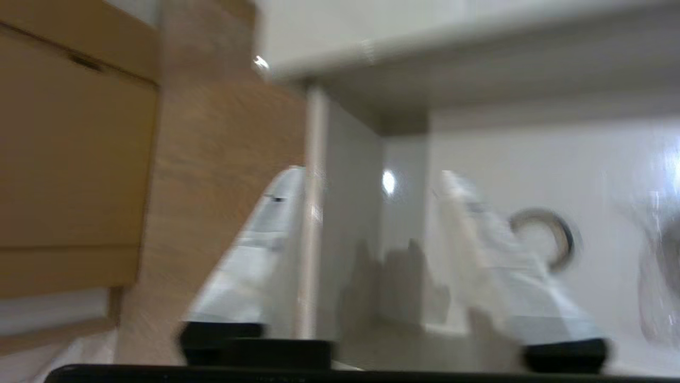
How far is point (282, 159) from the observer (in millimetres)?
1094

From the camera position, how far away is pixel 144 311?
1.45 metres

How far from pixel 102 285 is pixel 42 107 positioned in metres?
0.68

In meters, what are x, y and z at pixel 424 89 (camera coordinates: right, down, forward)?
(0.091, -0.115, 0.377)

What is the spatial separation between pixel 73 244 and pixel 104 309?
305 millimetres

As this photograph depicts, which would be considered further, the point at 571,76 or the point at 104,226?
the point at 104,226

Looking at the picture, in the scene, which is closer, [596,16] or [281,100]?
[596,16]

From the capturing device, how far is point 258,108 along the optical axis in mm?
1171

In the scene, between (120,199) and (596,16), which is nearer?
(596,16)

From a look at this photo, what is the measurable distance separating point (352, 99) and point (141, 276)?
146.7 cm

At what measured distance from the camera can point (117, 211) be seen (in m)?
1.35

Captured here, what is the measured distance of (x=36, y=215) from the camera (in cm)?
113.3

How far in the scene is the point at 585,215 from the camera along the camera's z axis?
0.36m

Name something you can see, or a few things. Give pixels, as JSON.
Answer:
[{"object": "tape ring", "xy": [552, 240]}, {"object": "side wall", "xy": [313, 212]}]

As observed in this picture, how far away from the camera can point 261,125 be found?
1157 millimetres

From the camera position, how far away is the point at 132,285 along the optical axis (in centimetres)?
149.1

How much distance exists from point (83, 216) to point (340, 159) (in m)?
1.28

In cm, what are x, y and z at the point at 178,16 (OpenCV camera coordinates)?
(-68.1, -74.9, 144.0)
